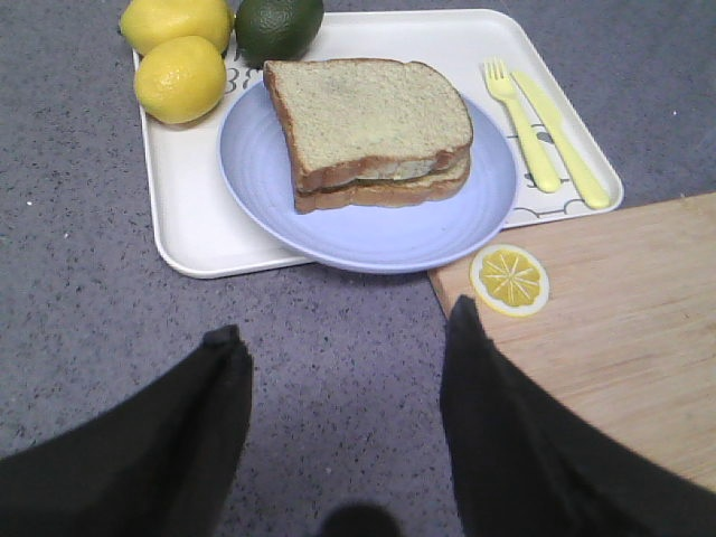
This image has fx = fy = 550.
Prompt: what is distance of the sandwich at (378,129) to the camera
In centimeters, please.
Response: Estimated at 38.0 cm.

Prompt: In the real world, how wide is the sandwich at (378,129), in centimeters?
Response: I'd estimate 13.8 cm.

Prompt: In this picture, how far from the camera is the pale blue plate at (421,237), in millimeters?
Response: The pale blue plate at (421,237) sits about 399 mm away.

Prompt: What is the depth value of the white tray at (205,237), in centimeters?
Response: 38.4 cm from the camera.

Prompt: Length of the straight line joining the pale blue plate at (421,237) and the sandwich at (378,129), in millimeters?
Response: Roughly 84 mm.

